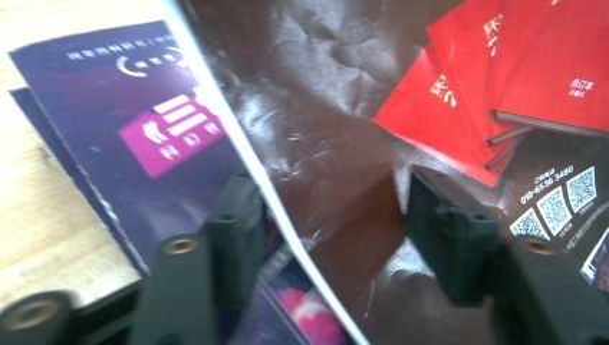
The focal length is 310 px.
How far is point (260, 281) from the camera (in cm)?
9.7
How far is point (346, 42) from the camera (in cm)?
9.6
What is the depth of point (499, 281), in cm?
6.3
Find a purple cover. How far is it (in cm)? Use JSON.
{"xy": [134, 122], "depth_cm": 11.8}
